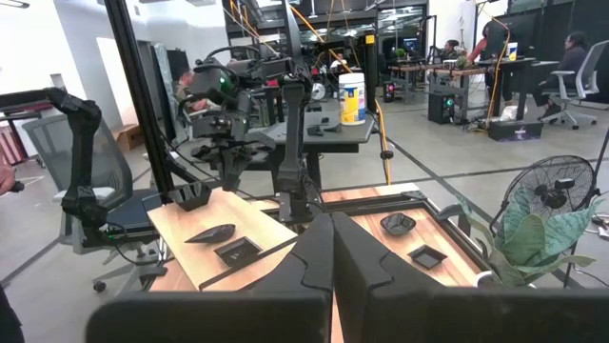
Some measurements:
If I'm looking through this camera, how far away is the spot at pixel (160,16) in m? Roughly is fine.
5.3 metres.
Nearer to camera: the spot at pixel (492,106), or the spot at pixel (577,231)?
The spot at pixel (577,231).
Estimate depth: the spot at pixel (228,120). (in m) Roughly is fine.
0.6 metres.
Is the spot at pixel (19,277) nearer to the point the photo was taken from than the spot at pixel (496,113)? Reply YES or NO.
YES.
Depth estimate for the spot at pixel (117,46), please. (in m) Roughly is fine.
0.7 metres.
